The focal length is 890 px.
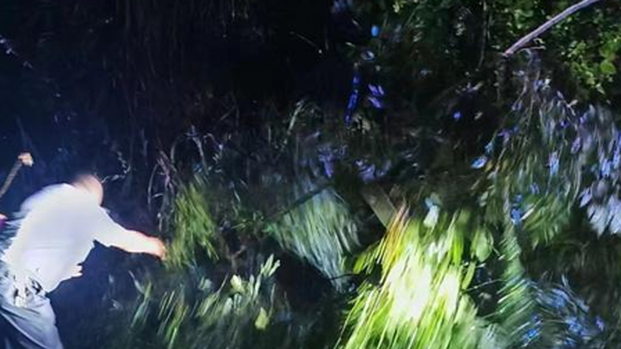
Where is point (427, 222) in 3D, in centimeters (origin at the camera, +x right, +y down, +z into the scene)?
(61, 26, 489)

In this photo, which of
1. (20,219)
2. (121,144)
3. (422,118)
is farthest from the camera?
(121,144)

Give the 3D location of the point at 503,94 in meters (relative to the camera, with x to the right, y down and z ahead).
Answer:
(1.07, -0.44, 5.36)

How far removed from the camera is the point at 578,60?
6.22 meters

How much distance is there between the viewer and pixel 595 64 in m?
6.30

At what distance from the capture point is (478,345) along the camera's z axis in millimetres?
4544

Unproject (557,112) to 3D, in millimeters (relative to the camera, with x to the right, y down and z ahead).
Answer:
(1357, -335, 5334)

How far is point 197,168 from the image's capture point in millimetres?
6189

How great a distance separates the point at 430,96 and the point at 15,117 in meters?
3.48

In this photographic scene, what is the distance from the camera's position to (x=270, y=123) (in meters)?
6.17

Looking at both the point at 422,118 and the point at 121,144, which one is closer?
the point at 422,118

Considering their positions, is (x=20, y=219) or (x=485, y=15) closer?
(x=20, y=219)

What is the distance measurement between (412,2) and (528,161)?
154 centimetres

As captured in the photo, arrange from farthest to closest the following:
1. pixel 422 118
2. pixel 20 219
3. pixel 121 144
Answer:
pixel 121 144
pixel 422 118
pixel 20 219

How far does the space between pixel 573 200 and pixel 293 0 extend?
9.86 feet

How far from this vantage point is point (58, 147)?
6.85 m

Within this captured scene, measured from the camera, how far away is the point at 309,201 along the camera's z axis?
5.55 meters

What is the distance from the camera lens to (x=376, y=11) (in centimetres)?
636

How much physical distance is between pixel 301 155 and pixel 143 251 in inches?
51.9

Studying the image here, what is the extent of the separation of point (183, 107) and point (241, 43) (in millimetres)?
741

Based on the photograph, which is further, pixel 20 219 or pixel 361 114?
pixel 361 114

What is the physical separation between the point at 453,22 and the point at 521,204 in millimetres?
1446

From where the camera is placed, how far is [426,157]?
530cm
